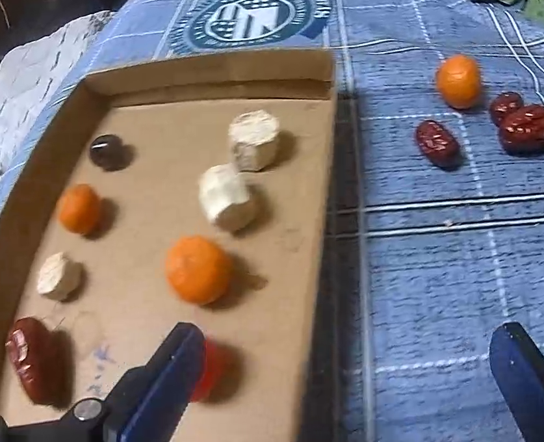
1. What distance is the spot at (234,30) from the camera at? (Unit: inches)
12.8 inches
2. If I'm looking through this camera, how far away is the spot at (91,88)? (Unit: inches)
11.1 inches
3. The spot at (175,104) closer than the spot at (163,378)?
no
4. Estimate the real-world distance between the spot at (175,104) and the spot at (163,378). (Unit: inches)
9.2 inches
5. distance camera the spot at (246,95)
(Unit: inches)
10.5 inches
6. How far from the camera would you say the spot at (468,31) is? (Unit: inches)
10.8 inches
